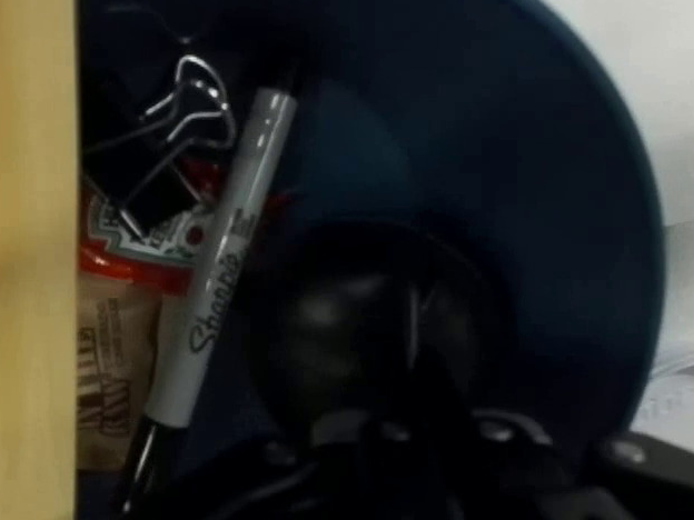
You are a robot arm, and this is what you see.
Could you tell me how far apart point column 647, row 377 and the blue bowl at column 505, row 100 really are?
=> 7.0 centimetres
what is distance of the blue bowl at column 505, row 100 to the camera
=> 17.1 centimetres
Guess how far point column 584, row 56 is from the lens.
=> 14.6 centimetres
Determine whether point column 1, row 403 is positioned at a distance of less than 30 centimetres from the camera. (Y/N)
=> Y
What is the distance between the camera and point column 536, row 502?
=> 10.3 centimetres
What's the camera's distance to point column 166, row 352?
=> 20.6 centimetres
